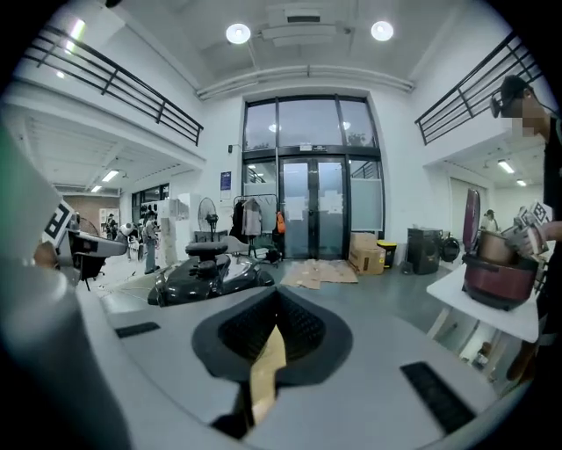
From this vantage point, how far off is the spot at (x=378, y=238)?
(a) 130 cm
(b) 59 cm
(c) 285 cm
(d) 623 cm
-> (c) 285 cm
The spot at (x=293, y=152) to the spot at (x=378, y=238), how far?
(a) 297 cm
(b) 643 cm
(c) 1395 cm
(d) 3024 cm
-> (a) 297 cm
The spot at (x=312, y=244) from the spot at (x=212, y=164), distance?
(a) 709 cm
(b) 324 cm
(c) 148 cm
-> (b) 324 cm
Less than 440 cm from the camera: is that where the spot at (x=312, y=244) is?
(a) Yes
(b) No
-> (a) Yes
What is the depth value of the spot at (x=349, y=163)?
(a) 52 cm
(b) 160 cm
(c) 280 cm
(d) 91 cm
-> (c) 280 cm
